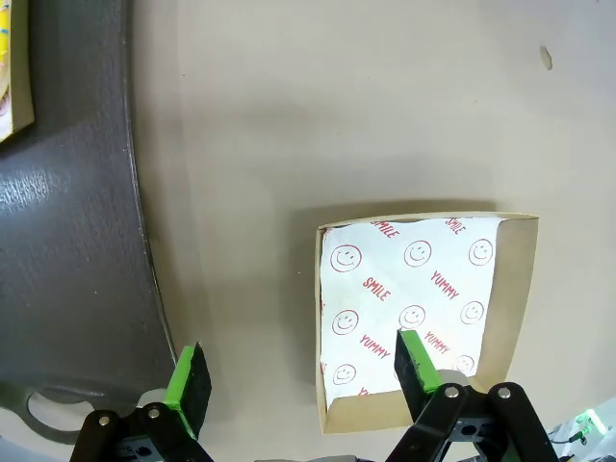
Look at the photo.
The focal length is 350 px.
Q: When you look at this picture and think about how far things are from the camera, which would you say is nearer, point <481, 369> or the empty paper-lined box seen at <520, 279>?
[A] the empty paper-lined box seen at <520, 279> [B] point <481, 369>
A: [A] the empty paper-lined box seen at <520, 279>
Q: When you look at this picture and think about how far things are from the camera, which would you say is nearer, point <306, 54> or point <61, 433>?
[A] point <306, 54> [B] point <61, 433>
A: [A] point <306, 54>
Q: When you look at this picture and think about how far things are from the camera, which would you say is nearer, point <413, 37> or point <180, 311>?
[A] point <413, 37> [B] point <180, 311>
A: [A] point <413, 37>
Q: distance camera point <546, 23>
[A] 0.11 m [B] 0.17 m [C] 0.24 m
A: [B] 0.17 m
Q: What's the depth to point <166, 207>?
[A] 0.38 m [B] 0.74 m [C] 0.19 m [D] 0.10 m
A: [C] 0.19 m
